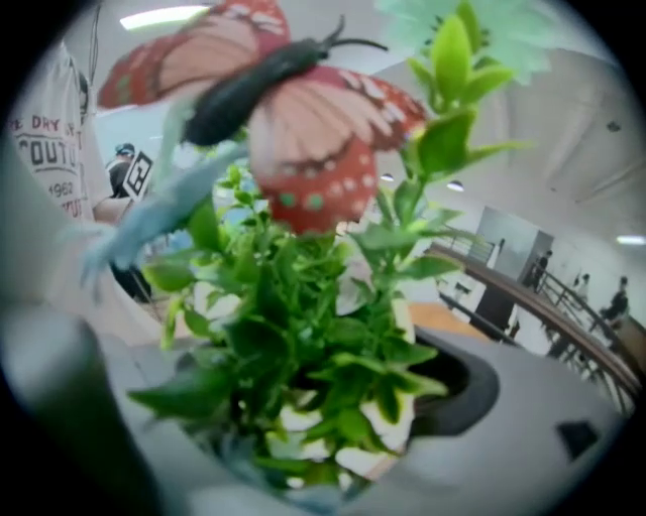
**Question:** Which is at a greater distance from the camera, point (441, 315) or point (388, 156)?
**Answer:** Point (388, 156).

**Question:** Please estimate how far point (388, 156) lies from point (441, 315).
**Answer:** 7.20 m.

